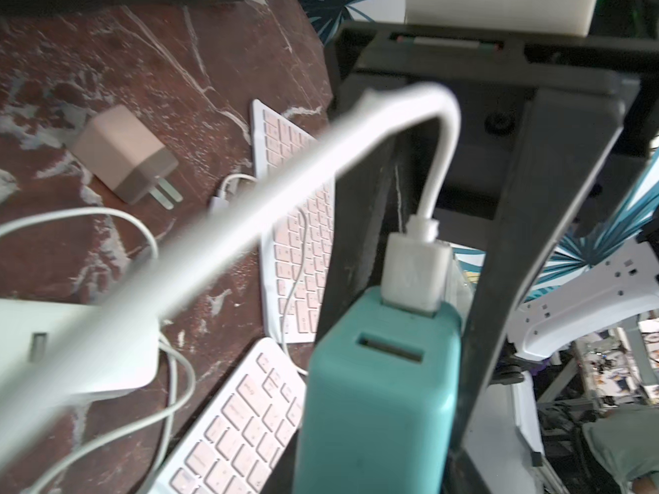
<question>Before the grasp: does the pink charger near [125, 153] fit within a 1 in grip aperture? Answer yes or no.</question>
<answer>no</answer>
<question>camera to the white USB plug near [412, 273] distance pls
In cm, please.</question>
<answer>~8 cm</answer>
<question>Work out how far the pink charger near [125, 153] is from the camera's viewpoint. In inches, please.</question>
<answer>~8 in</answer>
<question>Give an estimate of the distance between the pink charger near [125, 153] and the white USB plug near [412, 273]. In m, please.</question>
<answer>~0.21 m</answer>
